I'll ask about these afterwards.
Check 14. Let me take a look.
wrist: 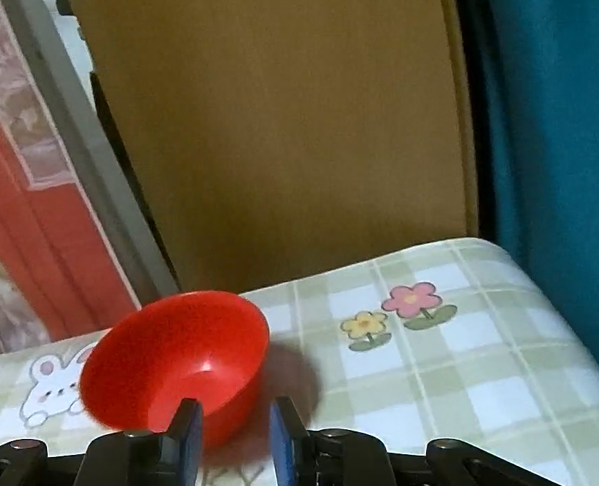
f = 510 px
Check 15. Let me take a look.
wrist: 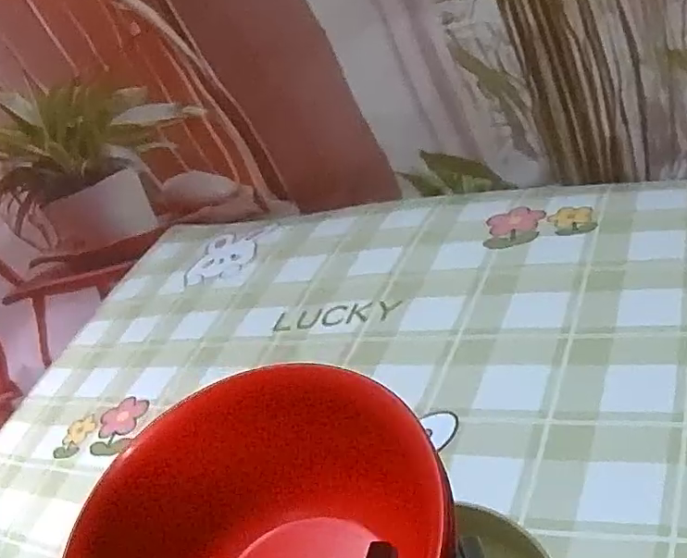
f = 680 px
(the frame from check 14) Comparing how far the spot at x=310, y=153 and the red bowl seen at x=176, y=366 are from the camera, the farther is the spot at x=310, y=153.
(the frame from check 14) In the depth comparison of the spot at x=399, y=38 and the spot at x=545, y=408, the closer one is the spot at x=545, y=408.
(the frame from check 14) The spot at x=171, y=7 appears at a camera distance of 38.6cm.
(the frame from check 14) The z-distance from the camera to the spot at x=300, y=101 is 41.6cm.
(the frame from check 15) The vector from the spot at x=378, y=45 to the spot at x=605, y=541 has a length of 42.8cm.
